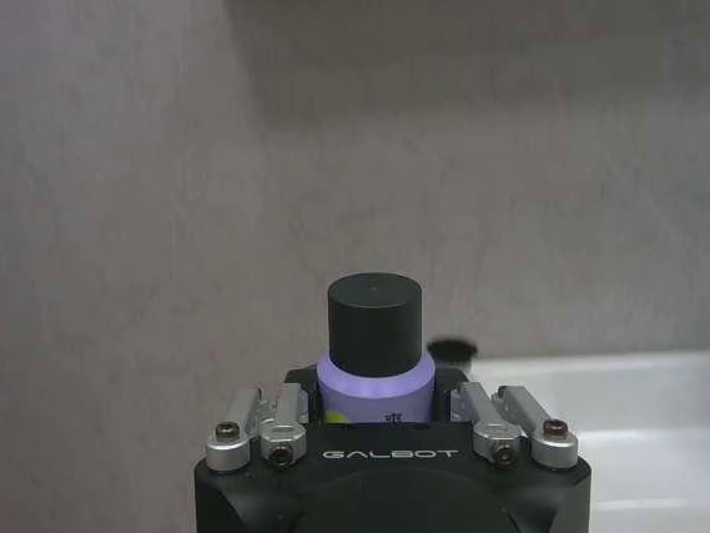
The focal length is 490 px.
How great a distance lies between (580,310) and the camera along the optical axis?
0.498m

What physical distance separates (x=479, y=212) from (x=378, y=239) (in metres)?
0.102

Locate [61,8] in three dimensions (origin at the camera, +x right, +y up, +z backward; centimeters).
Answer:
(-27.9, 24.6, -45.9)

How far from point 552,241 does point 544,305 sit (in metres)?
0.065

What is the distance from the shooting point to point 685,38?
0.441 metres

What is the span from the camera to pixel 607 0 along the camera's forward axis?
437 mm

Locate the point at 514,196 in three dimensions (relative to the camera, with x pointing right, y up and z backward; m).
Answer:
(0.155, 0.068, -0.478)

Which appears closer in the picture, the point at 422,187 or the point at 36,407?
the point at 422,187

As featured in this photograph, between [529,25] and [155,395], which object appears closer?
[529,25]

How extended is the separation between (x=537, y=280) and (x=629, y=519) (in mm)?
220

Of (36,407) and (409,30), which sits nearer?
(409,30)

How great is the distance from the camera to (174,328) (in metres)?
0.524

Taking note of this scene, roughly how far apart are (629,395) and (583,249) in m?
0.154

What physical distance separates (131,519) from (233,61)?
1.759 feet

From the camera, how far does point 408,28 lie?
448mm

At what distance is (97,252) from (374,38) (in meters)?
0.354

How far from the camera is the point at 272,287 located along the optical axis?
0.509 metres

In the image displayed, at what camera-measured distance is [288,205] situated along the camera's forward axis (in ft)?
1.607

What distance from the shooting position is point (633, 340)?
50.3cm

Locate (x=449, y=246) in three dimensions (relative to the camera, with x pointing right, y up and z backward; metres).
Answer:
(0.094, 0.020, -0.491)

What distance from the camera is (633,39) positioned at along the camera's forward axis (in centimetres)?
44.3
